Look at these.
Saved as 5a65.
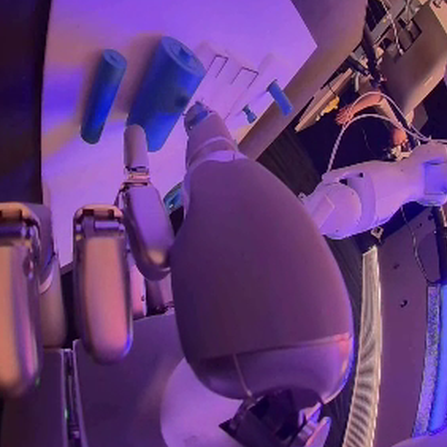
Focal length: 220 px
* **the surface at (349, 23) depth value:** 334 mm
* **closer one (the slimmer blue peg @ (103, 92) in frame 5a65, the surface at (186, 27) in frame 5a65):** the slimmer blue peg @ (103, 92) in frame 5a65
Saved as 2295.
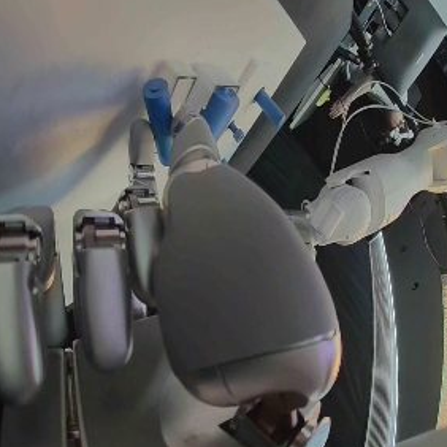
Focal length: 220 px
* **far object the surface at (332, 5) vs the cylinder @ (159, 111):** the surface at (332, 5)
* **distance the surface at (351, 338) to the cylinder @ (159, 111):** 2141 mm
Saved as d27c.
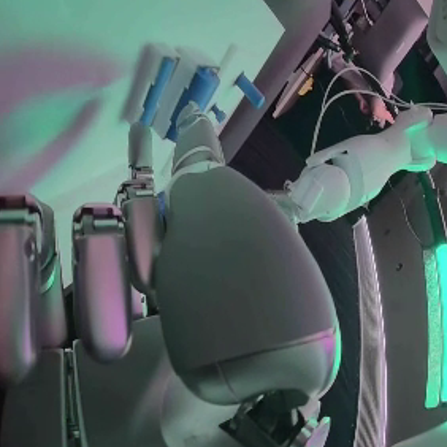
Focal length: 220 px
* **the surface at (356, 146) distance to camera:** 376 mm
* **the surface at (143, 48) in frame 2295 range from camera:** 85 mm
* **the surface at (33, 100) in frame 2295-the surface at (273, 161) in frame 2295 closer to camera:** the surface at (33, 100) in frame 2295
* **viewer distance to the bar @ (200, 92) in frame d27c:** 149 mm
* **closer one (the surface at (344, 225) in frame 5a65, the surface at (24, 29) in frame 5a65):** the surface at (24, 29) in frame 5a65
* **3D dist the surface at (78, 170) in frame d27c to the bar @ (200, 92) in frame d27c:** 106 mm
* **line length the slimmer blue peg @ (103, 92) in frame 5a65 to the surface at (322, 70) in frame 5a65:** 559 mm
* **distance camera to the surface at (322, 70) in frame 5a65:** 468 mm
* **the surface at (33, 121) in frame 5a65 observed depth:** 82 mm
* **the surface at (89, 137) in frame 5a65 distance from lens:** 105 mm
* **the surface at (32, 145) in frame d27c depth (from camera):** 81 mm
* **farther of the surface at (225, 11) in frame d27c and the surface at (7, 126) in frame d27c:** the surface at (225, 11) in frame d27c
